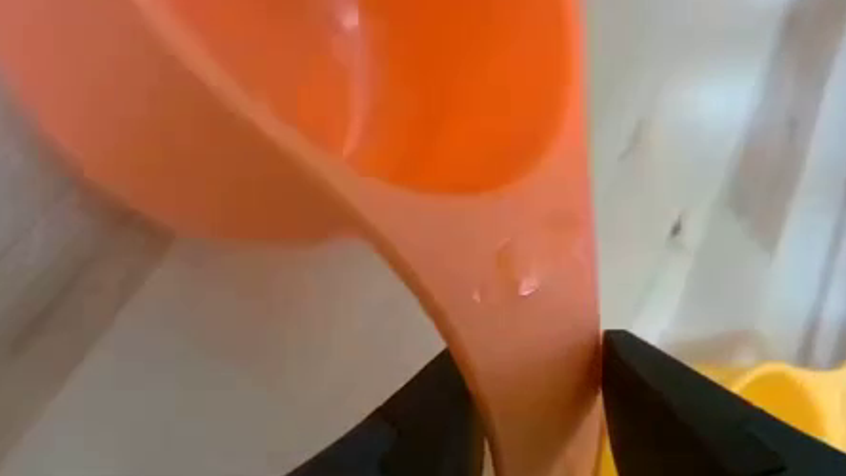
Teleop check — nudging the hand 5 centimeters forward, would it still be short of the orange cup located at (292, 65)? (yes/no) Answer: no
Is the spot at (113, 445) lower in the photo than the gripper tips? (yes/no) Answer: Yes.
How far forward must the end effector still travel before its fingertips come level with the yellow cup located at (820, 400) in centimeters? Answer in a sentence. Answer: The axial distance from the jaws to the yellow cup located at (820, 400) is 6.3 centimeters.
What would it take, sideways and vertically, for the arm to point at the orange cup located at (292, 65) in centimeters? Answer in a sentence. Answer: In the plane perpendicular to the gripper's axis, the tool must move to align with the orange cup located at (292, 65) by 5.0 centimeters left and 4.8 centimeters up.
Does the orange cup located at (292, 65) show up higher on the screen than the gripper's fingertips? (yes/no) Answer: Yes.
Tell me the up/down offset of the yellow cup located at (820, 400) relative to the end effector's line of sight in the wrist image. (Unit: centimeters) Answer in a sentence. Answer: In the tool frame, the up-or-down offset from the tool line to the yellow cup located at (820, 400) is 5.1 centimeters down.
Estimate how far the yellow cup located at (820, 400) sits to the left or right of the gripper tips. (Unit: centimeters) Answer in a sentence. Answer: Measured sideways from the fingers, the position of the yellow cup located at (820, 400) is 9.1 centimeters right.
